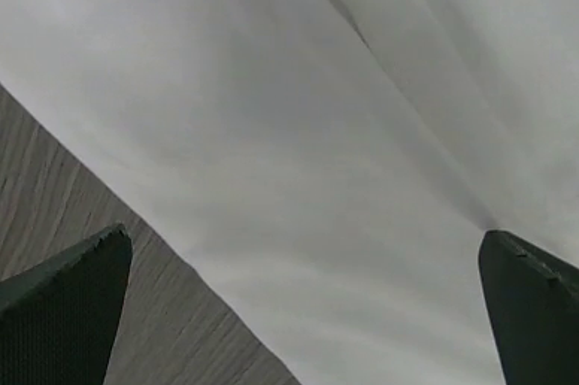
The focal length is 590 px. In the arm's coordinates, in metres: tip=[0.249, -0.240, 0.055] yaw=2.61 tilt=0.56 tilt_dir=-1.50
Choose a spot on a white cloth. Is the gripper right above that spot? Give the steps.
White cloth: at (343, 41)
Where the gripper would land: (354, 180)
Gap right in the picture: about -0.003 m
Gap up in the picture: about 0.043 m
Picture right, in the arm's axes = (cos(yaw), sin(yaw)) = (cos(2.61), sin(2.61)) = (-0.862, 0.507)
Picture up, in the arm's axes = (-sin(yaw), cos(yaw)) = (-0.507, -0.862)
Move = gap right * picture right + gap up * picture up = -0.003 * (-0.862, 0.507) + 0.043 * (-0.507, -0.862) = (-0.019, -0.039) m
Target = tip + move = (0.249, -0.240) + (-0.019, -0.039) = (0.230, -0.279) m
Distance to move = sqrt((-0.019)^2 + (-0.039)^2) = 0.043 m
Lined up (within 0.02 m)? 0.043 >= 0.02, so no
